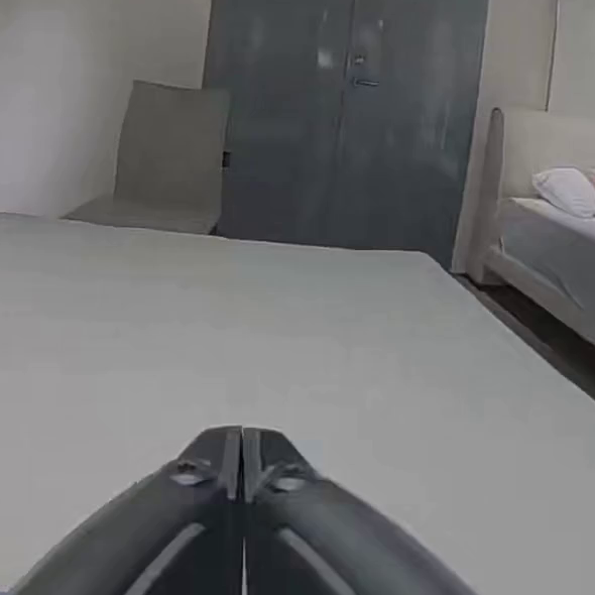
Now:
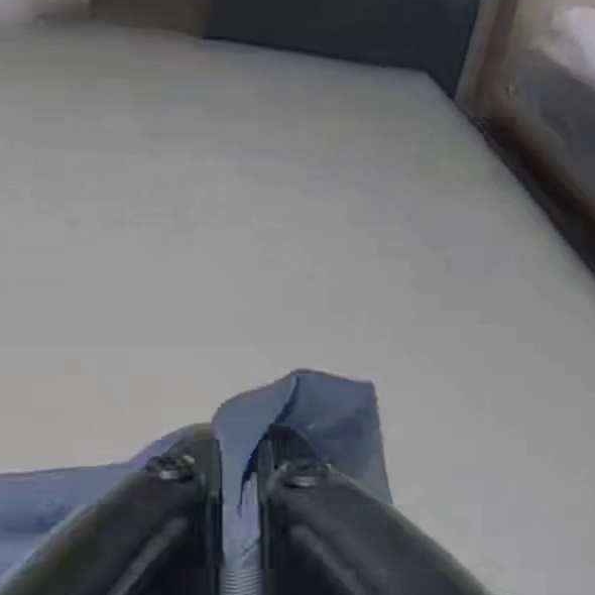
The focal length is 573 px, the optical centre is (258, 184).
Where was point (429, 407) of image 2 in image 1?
[460, 481]
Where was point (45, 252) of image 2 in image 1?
[150, 396]
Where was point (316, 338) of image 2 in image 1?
[368, 444]
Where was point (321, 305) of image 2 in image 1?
[368, 422]
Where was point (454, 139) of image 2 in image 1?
[455, 296]
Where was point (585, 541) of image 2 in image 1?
out of view
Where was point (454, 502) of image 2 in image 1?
[489, 537]
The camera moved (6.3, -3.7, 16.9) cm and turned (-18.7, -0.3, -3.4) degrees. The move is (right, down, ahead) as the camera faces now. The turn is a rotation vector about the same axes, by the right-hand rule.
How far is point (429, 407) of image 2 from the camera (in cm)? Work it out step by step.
Match in image 1: (460, 481)
Lens distortion: too large to triangulate
Depth ≈ 40.2 cm
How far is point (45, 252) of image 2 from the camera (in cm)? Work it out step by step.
Match in image 1: (150, 396)
Lens distortion: too large to triangulate
Depth ≈ 48.4 cm
